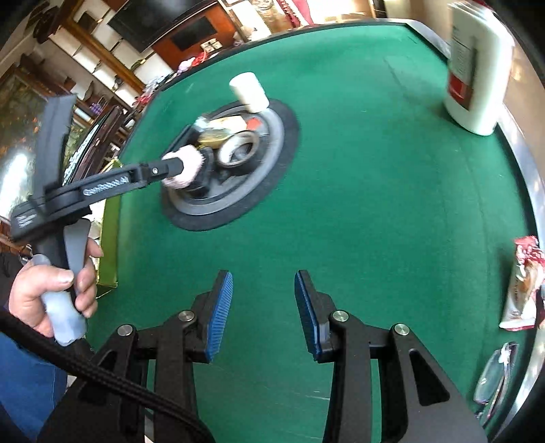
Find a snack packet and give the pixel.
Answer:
(521, 283)

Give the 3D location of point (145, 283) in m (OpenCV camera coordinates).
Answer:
(-0.162, 0.083, 0.254)

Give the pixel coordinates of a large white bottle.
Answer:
[477,64]

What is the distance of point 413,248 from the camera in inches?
5.38

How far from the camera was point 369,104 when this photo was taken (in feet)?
0.657

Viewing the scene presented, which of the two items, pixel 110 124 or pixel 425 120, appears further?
pixel 110 124

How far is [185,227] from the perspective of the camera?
253 millimetres

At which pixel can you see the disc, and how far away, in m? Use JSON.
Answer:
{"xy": [269, 157], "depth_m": 0.233}

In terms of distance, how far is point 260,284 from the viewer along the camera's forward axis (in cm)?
18.5

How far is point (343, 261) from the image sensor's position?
16.0cm

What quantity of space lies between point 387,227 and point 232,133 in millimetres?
210

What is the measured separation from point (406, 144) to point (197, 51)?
8.063 ft

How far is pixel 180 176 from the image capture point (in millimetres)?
218

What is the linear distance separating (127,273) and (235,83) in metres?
0.322

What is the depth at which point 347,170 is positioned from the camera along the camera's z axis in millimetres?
186

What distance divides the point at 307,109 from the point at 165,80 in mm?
2576

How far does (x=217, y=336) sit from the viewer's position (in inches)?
2.99

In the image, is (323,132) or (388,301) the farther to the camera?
(323,132)

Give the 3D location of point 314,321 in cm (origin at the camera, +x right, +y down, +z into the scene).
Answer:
(2.0, 3.7, 7.3)

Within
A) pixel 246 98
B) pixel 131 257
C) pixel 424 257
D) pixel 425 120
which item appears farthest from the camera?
pixel 131 257
